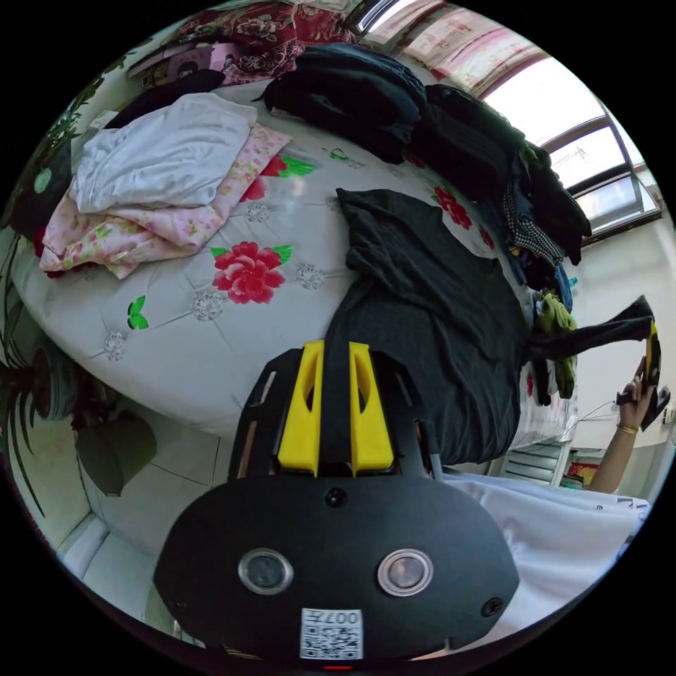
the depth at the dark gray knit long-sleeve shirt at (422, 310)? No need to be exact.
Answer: 28 cm.
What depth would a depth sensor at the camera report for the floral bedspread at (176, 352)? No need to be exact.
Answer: 16 cm.
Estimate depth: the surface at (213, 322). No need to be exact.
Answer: 18 cm.
